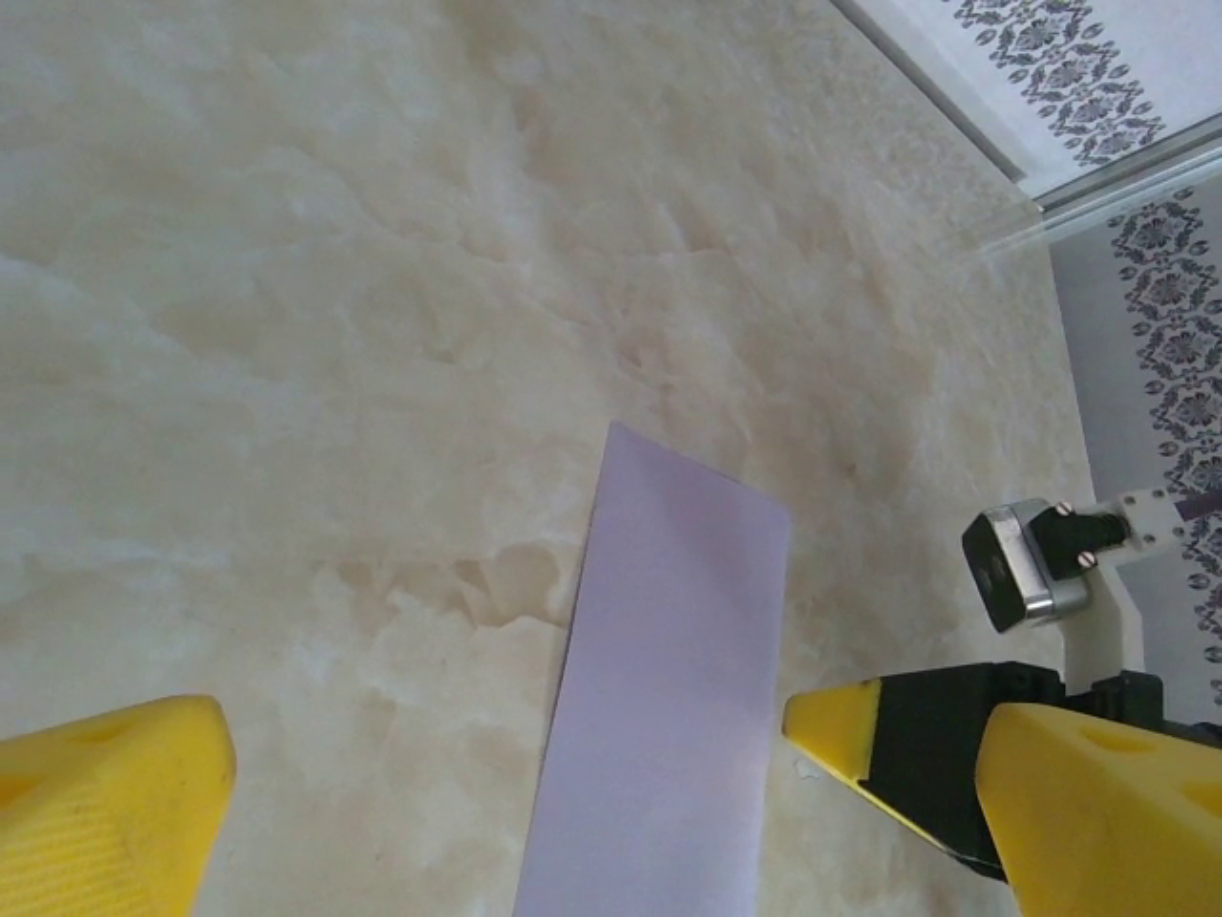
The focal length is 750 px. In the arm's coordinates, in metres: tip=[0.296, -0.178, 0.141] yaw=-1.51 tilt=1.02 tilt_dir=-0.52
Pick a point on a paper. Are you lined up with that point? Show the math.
Paper: at (646, 822)
Going straight down, the gripper lands at: (255, 731)
Error right in the picture ~ 0.133 m
Error up in the picture ~ -0.028 m
Picture right, in the arm's axes = (cos(yaw), sin(yaw)) = (cos(-1.51), sin(-1.51)) = (0.061, -0.998)
Picture up, in the arm's axes = (-sin(yaw), cos(yaw)) = (0.998, 0.061)
Move = error right * picture right + error up * picture up = 0.133 * (0.061, -0.998) + (-0.028) * (0.998, 0.061) = (-0.020, -0.134) m
New position = tip + move = (0.296, -0.178) + (-0.020, -0.134) = (0.276, -0.312) m
Length of the move = sqrt((-0.020)**2 + (-0.134)**2) = 0.135 m
Lined up (within 0.02 m)? 0.135 >= 0.02, so no
